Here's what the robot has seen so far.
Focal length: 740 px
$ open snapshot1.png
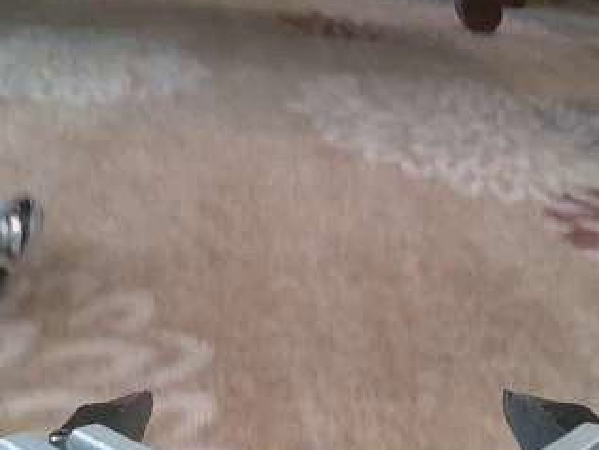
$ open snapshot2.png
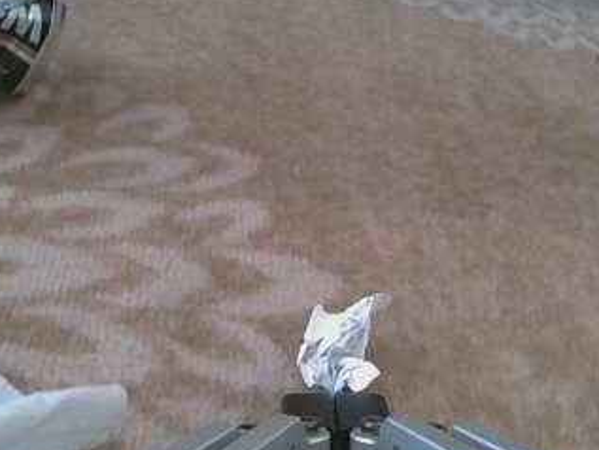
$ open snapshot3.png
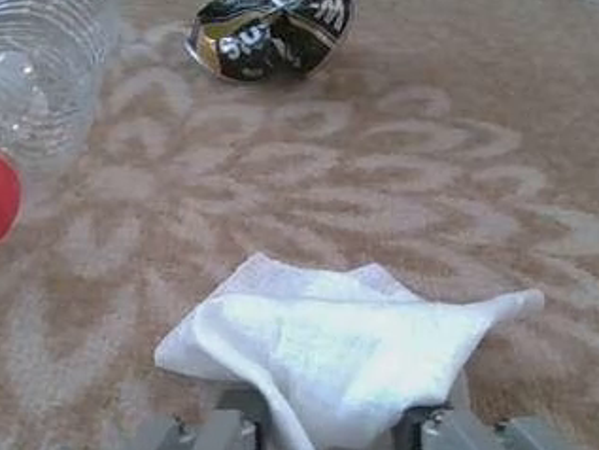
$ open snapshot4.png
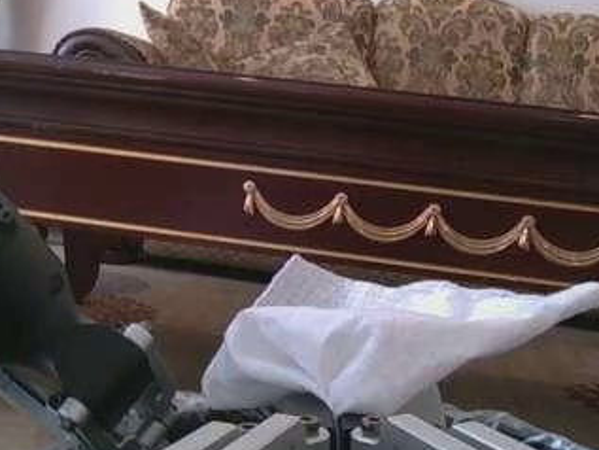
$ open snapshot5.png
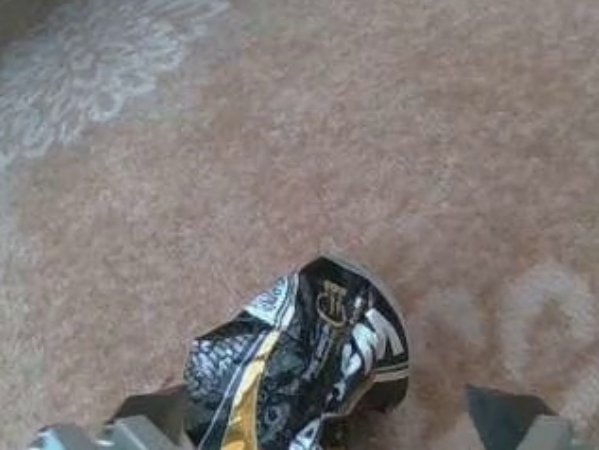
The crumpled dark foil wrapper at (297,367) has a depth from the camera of 243 millimeters.
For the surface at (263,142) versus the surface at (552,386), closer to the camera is the surface at (552,386).
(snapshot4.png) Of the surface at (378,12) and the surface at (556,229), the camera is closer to the surface at (556,229).
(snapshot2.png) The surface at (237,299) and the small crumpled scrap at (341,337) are 51 millimeters apart.
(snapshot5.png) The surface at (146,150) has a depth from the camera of 507 millimeters.
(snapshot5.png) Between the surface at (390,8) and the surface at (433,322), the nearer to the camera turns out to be the surface at (433,322).
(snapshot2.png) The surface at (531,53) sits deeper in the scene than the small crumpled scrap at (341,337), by 359 millimeters.
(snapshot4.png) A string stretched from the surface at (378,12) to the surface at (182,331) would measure 1532 millimeters.
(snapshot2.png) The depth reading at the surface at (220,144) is 381 millimeters.
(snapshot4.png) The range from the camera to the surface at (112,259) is 2151 millimeters.
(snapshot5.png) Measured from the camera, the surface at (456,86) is 408 millimeters away.
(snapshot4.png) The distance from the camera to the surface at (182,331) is 1577 millimeters.
